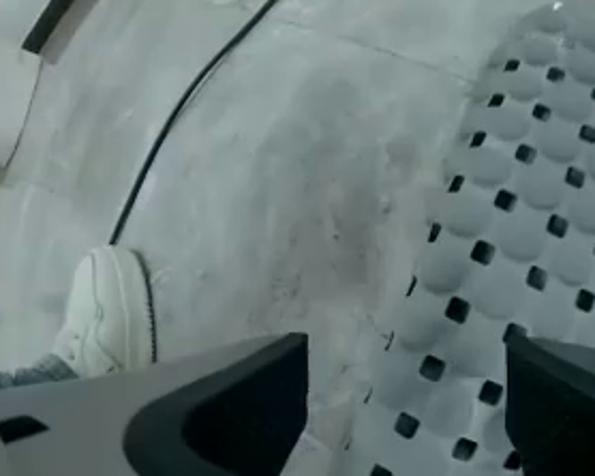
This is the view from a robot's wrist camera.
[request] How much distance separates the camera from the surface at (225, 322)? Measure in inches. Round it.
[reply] About 10 inches.
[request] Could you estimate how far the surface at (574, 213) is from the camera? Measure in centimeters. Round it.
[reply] About 13 centimeters.
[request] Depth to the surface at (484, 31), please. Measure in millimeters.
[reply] About 179 millimeters.
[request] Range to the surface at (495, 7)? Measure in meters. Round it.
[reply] About 0.18 meters.
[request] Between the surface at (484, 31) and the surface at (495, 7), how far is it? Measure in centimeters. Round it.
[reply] About 3 centimeters.
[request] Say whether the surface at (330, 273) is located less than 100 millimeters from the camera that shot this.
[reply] No.
